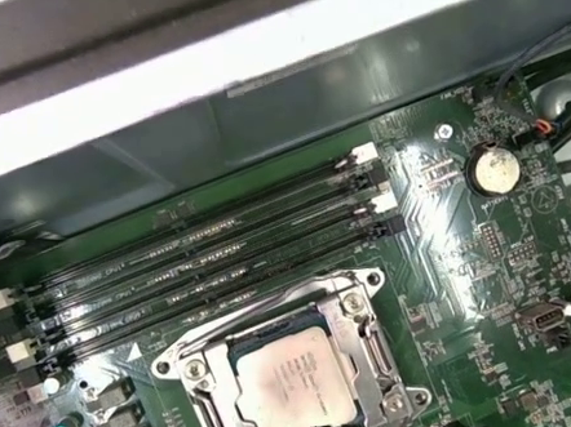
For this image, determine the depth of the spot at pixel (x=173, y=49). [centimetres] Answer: 6.4 cm
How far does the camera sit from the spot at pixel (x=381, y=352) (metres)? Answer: 0.207 m
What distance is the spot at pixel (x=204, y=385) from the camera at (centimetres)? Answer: 20.7 cm
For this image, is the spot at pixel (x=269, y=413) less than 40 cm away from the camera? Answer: yes
